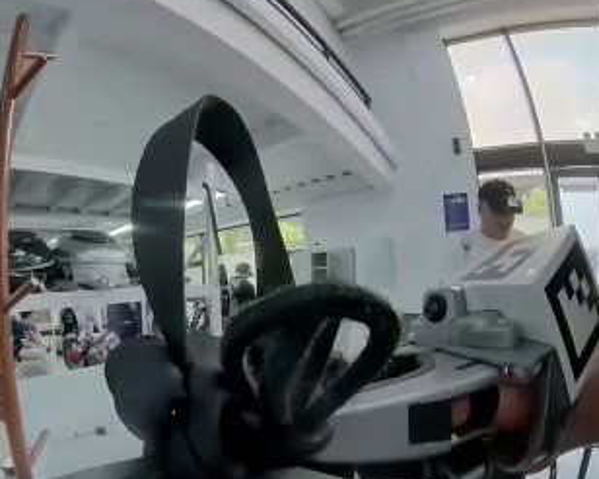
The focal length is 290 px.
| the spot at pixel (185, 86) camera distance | 206 cm |
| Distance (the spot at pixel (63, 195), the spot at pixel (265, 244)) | 135 cm |
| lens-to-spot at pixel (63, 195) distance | 104 cm |
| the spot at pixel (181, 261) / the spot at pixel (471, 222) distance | 429 cm |
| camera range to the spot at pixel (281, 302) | 8 cm |
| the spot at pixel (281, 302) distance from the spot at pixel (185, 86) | 244 cm |
